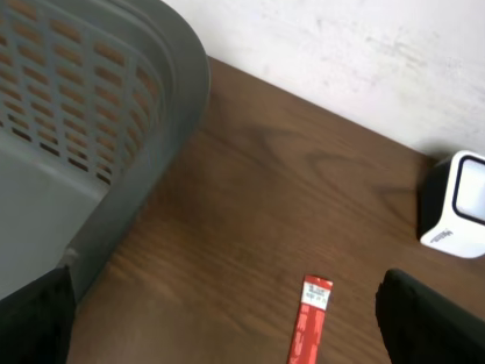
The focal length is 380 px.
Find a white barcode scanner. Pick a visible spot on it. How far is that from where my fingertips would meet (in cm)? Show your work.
Where the fingertips would meet: at (222, 288), depth ≈ 9.5 cm
White barcode scanner: at (463, 194), depth ≈ 48.5 cm
Forward = object depth − fingertip depth = 48.5 − 9.5 = 39.0 cm
Right of the fingertips ≈ 30.8 cm
Down from the fingertips ≈ 1.8 cm
Distance = √(forward² + right² + down²) = √(39.0² + 30.8² + 1.8²) = 49.7 cm
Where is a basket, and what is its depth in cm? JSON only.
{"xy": [29, 69], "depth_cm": 32.2}
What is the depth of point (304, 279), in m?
0.459
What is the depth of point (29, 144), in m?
0.420
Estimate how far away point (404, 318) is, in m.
0.082
